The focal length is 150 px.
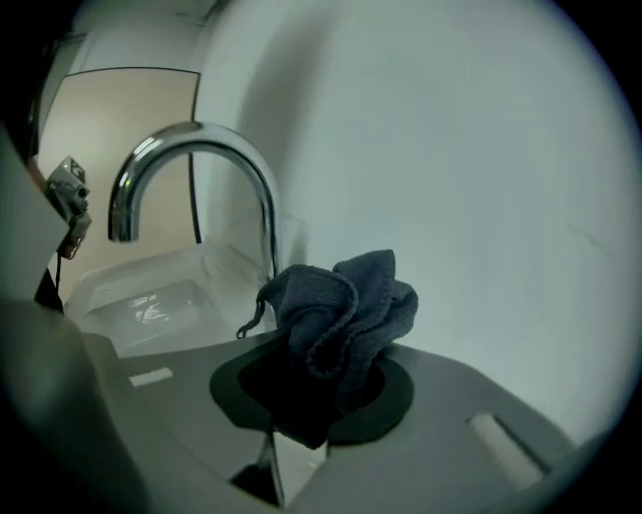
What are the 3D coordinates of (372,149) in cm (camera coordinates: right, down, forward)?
(5.8, -11.2, 13.7)

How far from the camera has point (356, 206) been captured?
16.7 centimetres

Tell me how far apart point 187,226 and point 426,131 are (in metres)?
0.950

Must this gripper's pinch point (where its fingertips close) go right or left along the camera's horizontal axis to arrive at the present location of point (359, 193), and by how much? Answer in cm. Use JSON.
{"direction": "right", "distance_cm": 5.4}

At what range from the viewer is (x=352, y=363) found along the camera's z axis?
67 mm

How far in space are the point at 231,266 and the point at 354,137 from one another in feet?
1.329

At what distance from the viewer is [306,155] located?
0.191 metres

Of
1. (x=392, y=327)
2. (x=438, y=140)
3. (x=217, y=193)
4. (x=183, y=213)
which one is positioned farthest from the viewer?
(x=183, y=213)

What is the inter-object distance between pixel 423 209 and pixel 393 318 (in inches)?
4.31

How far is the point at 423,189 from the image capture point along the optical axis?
119 mm

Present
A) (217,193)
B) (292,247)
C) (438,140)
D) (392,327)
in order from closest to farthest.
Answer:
(392,327) < (438,140) < (292,247) < (217,193)

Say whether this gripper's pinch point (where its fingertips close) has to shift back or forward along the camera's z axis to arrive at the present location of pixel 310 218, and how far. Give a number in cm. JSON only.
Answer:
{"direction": "forward", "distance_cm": 10.8}

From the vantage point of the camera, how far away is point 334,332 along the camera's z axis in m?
0.071

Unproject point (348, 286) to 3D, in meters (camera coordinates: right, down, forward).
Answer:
(0.016, 0.017, 0.078)

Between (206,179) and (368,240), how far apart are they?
660mm

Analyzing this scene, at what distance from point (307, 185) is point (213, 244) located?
0.475 meters

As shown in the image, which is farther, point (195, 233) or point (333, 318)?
point (195, 233)

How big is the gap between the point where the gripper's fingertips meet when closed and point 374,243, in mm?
111

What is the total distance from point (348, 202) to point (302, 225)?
3.27 inches

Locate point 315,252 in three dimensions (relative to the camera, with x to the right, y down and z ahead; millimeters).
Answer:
(-4, -2, 223)

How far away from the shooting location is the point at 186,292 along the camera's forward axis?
32.7cm

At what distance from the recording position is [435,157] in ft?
0.341

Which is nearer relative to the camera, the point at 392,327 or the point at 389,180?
the point at 392,327

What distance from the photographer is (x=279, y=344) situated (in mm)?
74

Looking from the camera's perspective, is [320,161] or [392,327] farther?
[320,161]

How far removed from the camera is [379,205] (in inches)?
5.90

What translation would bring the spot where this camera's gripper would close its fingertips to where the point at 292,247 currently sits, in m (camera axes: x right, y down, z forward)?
(-0.037, -0.064, 0.147)
